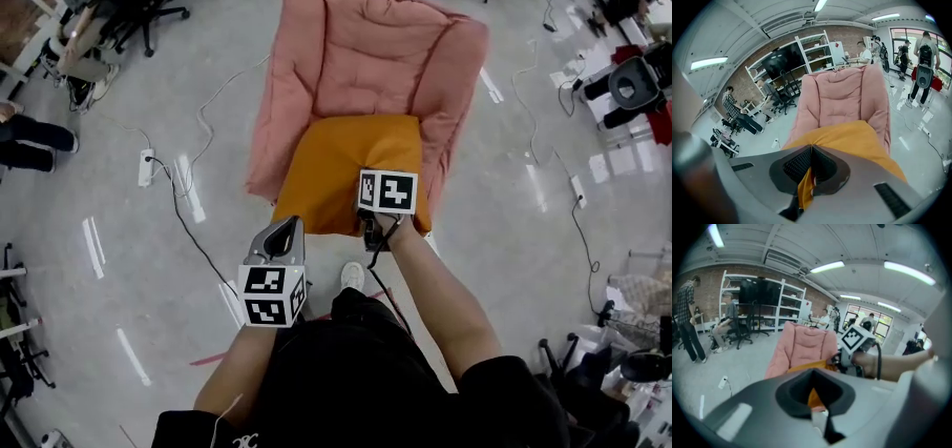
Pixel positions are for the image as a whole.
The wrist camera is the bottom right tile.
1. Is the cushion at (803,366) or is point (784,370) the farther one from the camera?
cushion at (803,366)
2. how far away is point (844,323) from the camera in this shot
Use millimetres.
4916
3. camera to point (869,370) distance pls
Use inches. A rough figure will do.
6
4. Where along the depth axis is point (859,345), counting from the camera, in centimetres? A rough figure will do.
15
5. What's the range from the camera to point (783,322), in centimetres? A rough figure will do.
257
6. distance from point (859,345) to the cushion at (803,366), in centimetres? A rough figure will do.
53
